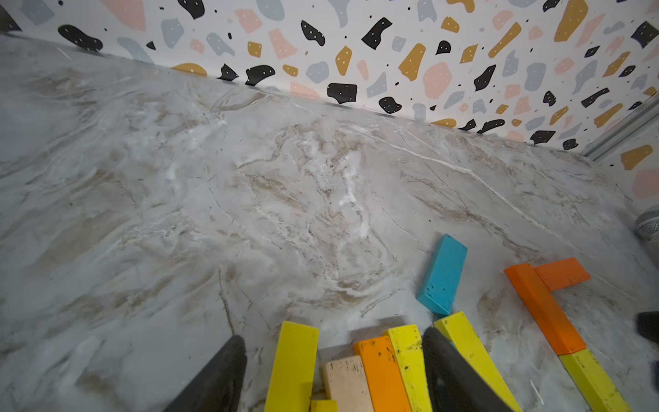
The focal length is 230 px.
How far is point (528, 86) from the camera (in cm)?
45.3
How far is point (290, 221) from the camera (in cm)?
25.0
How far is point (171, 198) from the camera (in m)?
0.231
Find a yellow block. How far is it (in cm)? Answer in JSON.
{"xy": [593, 382], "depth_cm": 21.7}
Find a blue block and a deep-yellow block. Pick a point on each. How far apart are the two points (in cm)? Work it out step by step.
Blue block: pixel (436, 296), depth ≈ 22.6 cm
Deep-yellow block: pixel (291, 378), depth ≈ 16.1 cm
Offset across the image ≈ 13.5 cm
Depth offset = 22.6 - 16.1 = 6.5 cm
Distance = sqrt(offset across the image^2 + depth offset^2) = sqrt(13.5^2 + 6.5^2) = 15.0 cm
